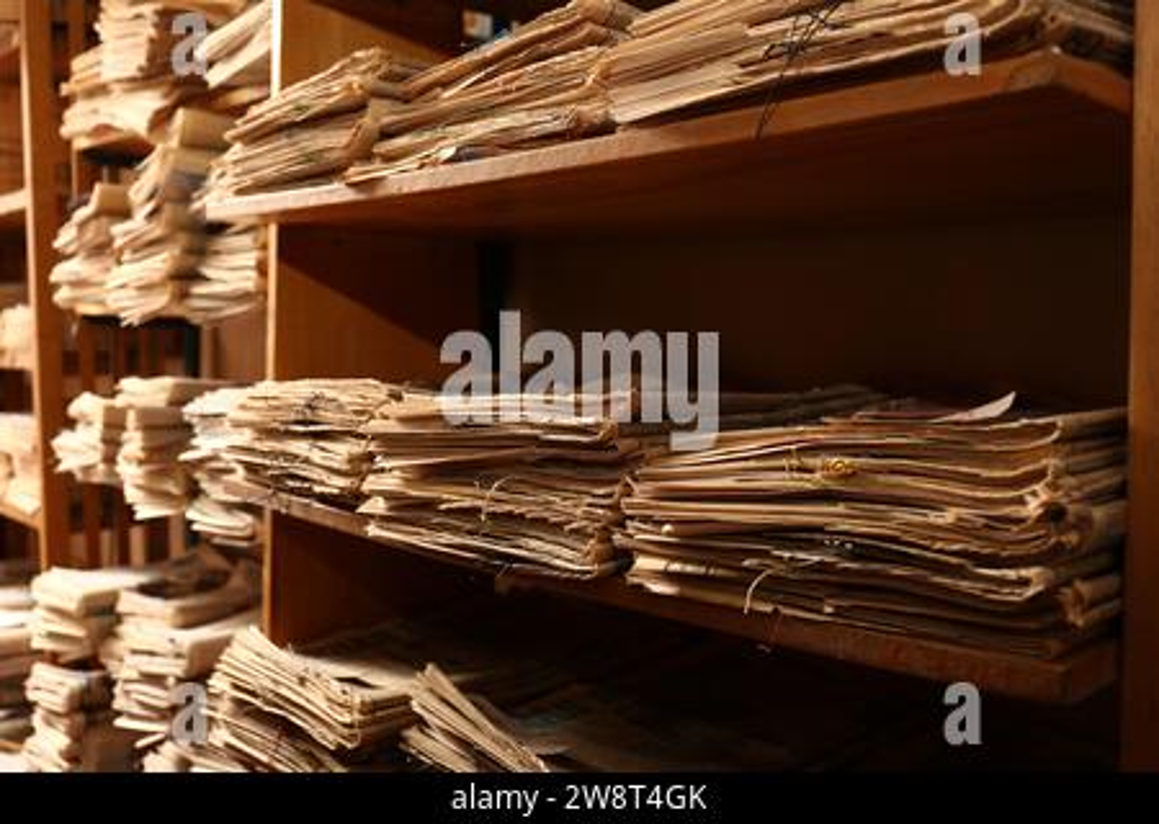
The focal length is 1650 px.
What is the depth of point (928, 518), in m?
1.25
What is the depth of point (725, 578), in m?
1.37
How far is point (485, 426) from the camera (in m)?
1.58
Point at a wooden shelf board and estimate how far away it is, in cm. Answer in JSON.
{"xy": [784, 168], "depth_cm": 145.6}
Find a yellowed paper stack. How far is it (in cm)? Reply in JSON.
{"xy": [88, 251], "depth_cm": 256.6}
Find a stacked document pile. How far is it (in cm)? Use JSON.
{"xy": [897, 521], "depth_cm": 127.3}
